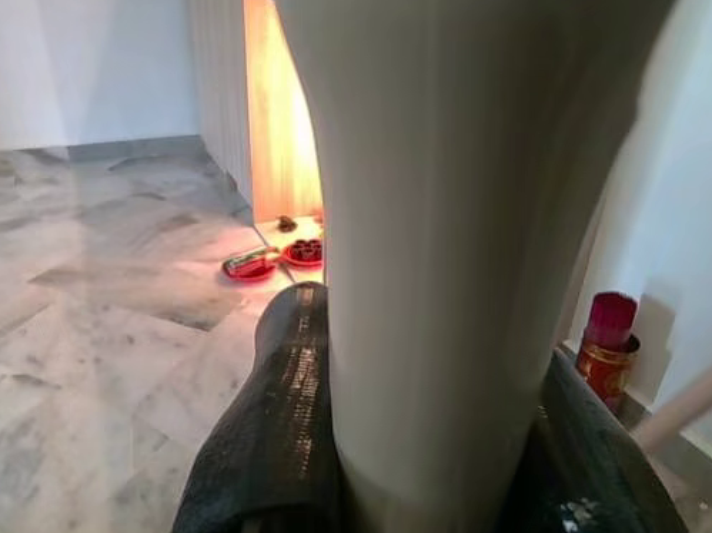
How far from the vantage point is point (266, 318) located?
0.09 metres

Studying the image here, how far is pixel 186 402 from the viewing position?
3.981ft

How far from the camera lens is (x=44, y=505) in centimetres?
97.8

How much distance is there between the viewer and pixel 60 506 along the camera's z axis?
97.6 centimetres

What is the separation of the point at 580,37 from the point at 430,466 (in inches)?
1.68

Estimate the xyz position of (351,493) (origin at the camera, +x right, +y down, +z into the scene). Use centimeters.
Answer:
(0.0, 2.5, 6.2)

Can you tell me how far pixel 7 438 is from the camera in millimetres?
1106

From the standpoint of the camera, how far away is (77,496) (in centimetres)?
99.7

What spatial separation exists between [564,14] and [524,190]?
0.63 inches

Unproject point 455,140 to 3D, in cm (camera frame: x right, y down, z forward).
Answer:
(1.0, -1.2, 5.5)

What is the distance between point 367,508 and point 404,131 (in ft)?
0.13

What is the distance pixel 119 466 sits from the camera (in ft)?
3.46

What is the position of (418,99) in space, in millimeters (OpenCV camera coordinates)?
(6, -16, 55)

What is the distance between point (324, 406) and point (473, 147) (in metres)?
0.03

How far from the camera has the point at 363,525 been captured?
0.06 metres

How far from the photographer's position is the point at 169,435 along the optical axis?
1130mm
